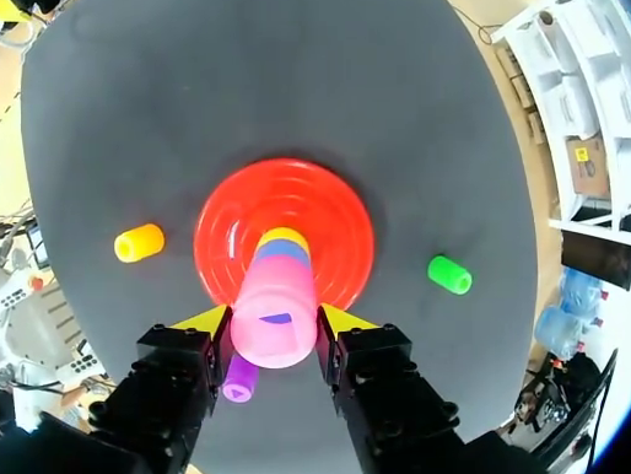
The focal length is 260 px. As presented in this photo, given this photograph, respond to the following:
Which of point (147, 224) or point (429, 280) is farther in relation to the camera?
point (429, 280)

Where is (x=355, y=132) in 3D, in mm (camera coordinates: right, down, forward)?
(40, -100, 235)

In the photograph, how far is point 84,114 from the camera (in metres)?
0.202

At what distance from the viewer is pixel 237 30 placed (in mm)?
202

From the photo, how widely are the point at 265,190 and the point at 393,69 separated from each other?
18.6 cm

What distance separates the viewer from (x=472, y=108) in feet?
0.773

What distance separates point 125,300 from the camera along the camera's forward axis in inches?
9.90

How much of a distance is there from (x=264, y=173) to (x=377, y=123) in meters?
0.122

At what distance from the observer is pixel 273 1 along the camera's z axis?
196 mm

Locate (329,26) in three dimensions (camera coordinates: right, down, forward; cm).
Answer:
(2.3, -22.1, 20.9)

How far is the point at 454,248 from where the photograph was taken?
0.868ft

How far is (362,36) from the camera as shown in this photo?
0.700 feet

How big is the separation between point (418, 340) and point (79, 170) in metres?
0.473

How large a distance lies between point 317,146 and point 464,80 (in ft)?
0.666

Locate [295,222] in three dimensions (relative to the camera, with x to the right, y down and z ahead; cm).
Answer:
(-1.8, -1.2, 22.5)

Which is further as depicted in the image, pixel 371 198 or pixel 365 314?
pixel 365 314

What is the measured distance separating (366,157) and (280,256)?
5.48 inches

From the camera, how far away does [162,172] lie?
0.748 ft

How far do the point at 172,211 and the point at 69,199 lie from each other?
0.173 m

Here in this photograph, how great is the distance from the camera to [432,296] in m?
0.274
